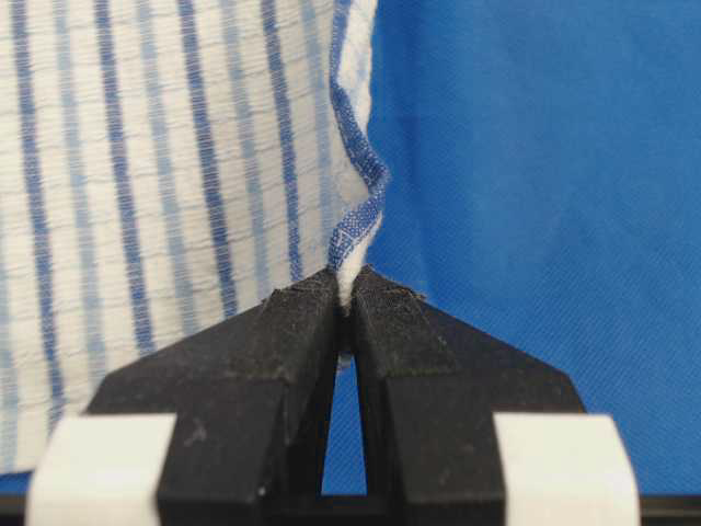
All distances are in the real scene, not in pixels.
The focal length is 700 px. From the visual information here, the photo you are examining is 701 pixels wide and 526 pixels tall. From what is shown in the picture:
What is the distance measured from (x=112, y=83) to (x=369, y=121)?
8.2 cm

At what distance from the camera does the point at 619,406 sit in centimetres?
21.0

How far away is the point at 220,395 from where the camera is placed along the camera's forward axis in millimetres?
90

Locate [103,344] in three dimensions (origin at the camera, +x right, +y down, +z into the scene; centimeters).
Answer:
(-6.9, 2.5, 20.4)

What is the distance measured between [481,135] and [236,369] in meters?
0.151

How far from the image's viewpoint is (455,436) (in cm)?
7.9

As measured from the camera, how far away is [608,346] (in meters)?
0.213

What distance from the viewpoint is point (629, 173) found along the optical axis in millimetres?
226

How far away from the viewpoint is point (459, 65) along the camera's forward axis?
22.5 centimetres

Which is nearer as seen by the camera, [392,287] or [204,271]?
[392,287]

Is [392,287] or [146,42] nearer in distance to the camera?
[392,287]

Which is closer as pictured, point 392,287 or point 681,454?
point 392,287

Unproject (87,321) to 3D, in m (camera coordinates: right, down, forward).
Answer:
(-0.074, 0.019, 0.205)

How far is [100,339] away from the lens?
0.671 feet

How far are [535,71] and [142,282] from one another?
14.2cm

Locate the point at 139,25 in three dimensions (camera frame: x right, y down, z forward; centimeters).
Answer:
(-6.3, -7.4, 22.0)

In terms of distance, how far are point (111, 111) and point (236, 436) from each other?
0.164m

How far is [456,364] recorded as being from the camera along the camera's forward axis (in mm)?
98

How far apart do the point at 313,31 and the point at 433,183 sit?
61 mm

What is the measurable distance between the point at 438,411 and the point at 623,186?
0.541 ft

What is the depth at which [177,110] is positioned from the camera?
21.8cm
